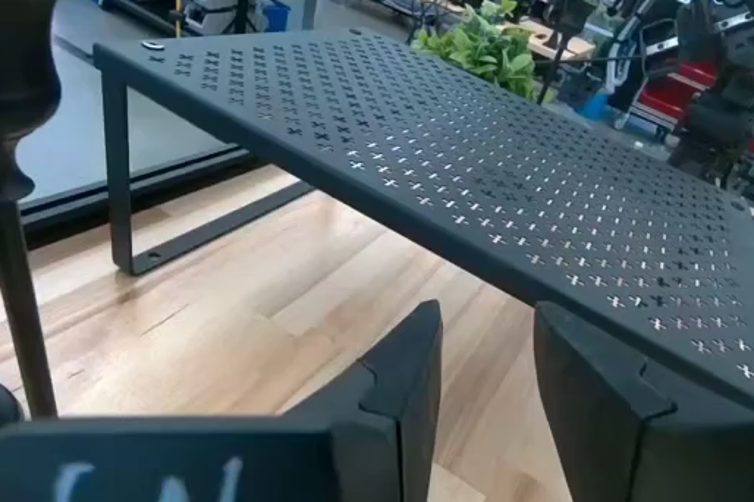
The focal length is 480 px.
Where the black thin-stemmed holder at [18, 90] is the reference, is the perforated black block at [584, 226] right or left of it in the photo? right
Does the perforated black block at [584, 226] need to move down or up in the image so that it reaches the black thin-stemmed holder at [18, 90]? up
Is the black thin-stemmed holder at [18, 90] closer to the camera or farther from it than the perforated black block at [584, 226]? closer
